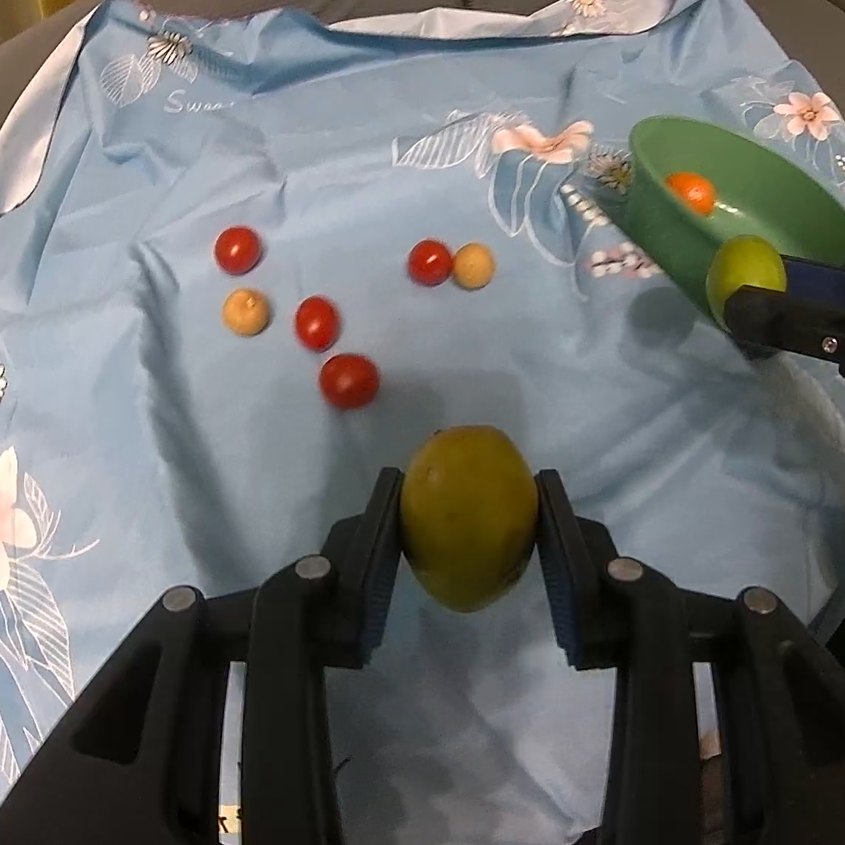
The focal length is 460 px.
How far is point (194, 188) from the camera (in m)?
0.269
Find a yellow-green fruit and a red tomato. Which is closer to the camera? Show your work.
Yellow-green fruit: pixel (467, 500), depth: about 9.4 cm
Red tomato: pixel (347, 380), depth: about 20.5 cm
Depths: 9.4 < 20.5
Closer to the camera: yellow-green fruit
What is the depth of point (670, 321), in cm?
23.5
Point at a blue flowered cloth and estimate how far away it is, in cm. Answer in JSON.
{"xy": [96, 447], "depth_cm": 18.1}
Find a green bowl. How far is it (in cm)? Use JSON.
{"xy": [768, 199], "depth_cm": 31.8}
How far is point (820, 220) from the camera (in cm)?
28.4
